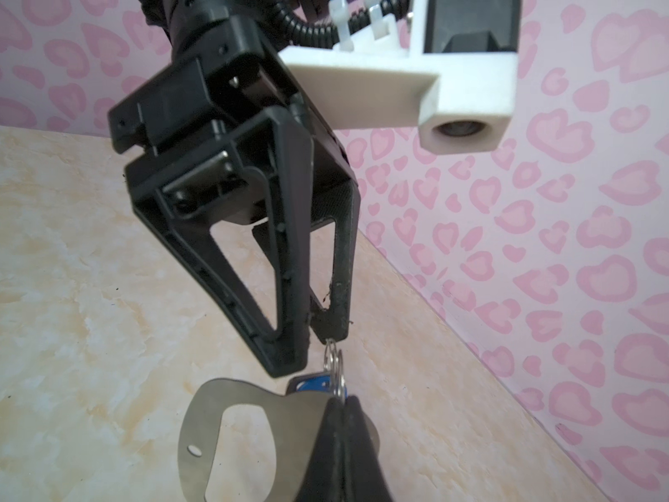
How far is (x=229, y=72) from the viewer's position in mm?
88

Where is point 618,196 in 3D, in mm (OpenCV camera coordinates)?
(433, -77, 418)

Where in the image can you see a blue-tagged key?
(314, 385)

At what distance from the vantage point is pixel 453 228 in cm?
59.1

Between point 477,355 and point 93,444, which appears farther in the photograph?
point 477,355

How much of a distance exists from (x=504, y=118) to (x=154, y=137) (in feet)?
0.405

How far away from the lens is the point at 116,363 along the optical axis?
0.955 feet

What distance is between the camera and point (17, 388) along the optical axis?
9.73 inches

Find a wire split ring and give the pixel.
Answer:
(333, 361)

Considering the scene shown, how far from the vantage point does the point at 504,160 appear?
1.695 feet

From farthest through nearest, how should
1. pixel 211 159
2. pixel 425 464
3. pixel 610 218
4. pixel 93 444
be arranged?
pixel 610 218 → pixel 425 464 → pixel 93 444 → pixel 211 159

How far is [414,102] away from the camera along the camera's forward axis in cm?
11.4

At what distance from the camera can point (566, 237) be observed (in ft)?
1.523

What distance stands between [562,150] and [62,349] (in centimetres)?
71.4

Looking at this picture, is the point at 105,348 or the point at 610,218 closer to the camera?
the point at 105,348

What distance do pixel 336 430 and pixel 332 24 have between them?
0.146 meters

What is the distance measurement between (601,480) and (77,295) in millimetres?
823

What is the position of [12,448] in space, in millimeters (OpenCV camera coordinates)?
(-250, 143, 223)

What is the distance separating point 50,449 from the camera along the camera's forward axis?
23.0 cm
